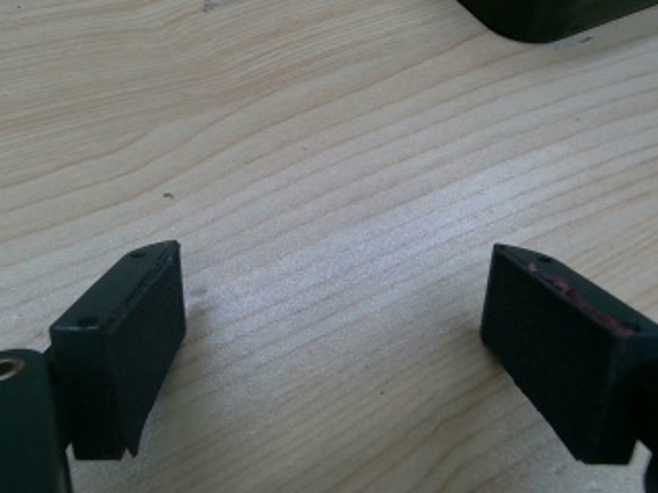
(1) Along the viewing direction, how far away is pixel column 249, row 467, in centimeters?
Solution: 9.4 cm
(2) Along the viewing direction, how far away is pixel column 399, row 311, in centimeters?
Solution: 11.4 cm
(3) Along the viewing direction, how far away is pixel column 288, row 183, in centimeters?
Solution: 12.9 cm
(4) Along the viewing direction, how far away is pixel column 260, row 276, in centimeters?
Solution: 11.5 cm
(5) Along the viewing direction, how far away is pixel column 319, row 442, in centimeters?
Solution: 9.8 cm
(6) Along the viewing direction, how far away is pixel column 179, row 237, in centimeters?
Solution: 11.8 cm
